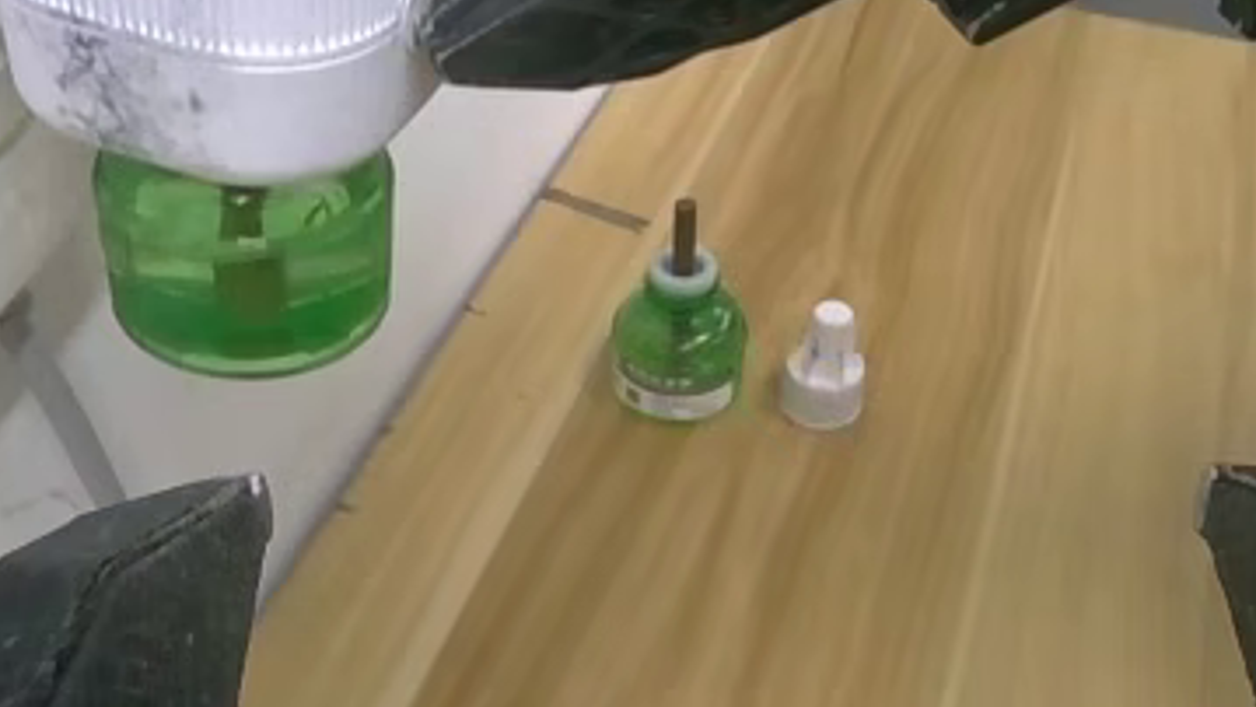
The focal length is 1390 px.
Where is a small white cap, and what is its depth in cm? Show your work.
Position in the image: (820, 393)
Opposite edges: (822, 302), (822, 428)
Apparent size = 428 − 302 = 126 px
Physical size ≈ 4.2 cm
Depth = focal length × physical size ÷ apparent size = 1390 × 4.2 ÷ 126 = 46.3 cm
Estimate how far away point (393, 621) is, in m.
0.418
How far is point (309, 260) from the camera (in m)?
0.205
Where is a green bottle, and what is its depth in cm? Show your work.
Position in the image: (680, 330)
Opposite edges: (680, 201), (680, 421)
Apparent size = 421 − 201 = 220 px
Physical size ≈ 7.0 cm
Depth = focal length × physical size ÷ apparent size = 1390 × 7.0 ÷ 220 = 44.2 cm
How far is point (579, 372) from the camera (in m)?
0.483
